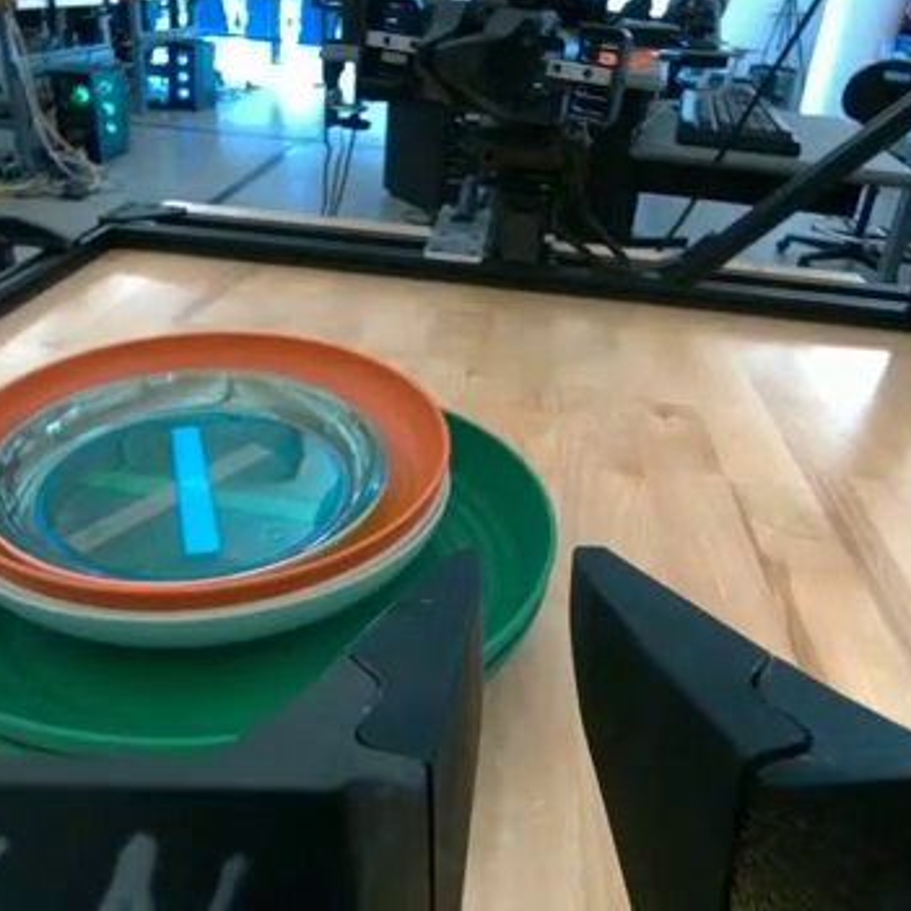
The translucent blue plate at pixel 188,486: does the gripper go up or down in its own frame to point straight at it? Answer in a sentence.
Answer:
In the tool frame, the vertical direction toward the translucent blue plate at pixel 188,486 is down.
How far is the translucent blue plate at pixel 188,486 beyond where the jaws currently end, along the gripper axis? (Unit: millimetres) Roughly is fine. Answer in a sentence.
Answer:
In the gripper's forward direction, the gap from the tips to the translucent blue plate at pixel 188,486 measures 223 millimetres.
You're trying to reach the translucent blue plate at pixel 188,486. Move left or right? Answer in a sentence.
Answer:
To line up with the translucent blue plate at pixel 188,486, the gripper must shift left.
